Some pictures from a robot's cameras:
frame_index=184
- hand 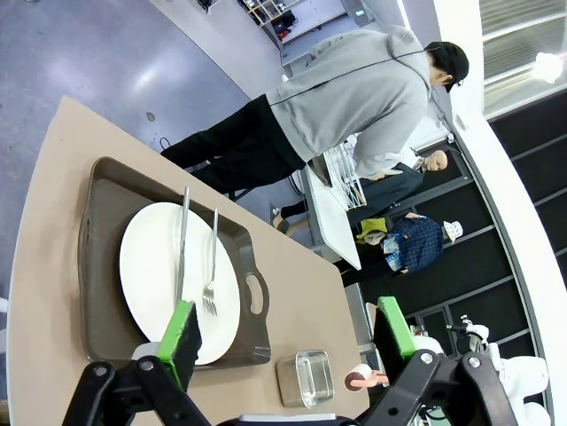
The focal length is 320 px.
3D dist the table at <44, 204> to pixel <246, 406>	45.1cm
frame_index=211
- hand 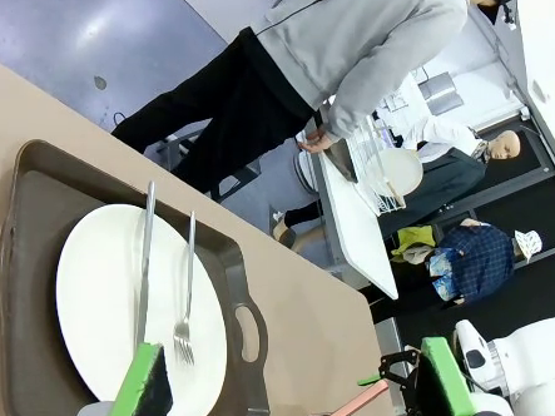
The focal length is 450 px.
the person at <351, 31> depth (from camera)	103.3cm
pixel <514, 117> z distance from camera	442.8cm
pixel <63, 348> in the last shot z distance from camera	37.0cm
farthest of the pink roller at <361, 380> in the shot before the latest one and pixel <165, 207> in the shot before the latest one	the pink roller at <361, 380> in the shot before the latest one
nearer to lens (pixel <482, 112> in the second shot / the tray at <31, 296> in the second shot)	the tray at <31, 296> in the second shot
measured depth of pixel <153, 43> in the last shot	236.8cm
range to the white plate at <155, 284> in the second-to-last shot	41.8cm
